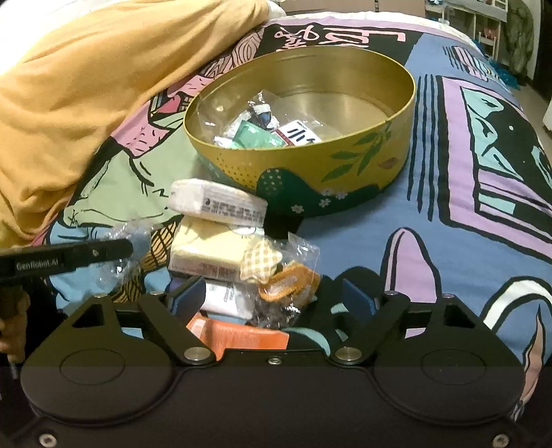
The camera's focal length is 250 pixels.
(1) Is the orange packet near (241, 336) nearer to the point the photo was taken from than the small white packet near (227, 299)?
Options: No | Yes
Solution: Yes
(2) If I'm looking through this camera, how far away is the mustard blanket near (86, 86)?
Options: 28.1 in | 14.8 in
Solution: 14.8 in
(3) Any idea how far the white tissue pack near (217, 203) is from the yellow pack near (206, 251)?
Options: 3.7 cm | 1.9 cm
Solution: 3.7 cm
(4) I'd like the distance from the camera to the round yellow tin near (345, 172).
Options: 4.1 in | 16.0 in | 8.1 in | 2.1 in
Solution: 8.1 in
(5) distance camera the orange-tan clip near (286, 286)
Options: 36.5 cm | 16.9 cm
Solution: 16.9 cm
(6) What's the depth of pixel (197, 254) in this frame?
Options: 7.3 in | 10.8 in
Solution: 7.3 in
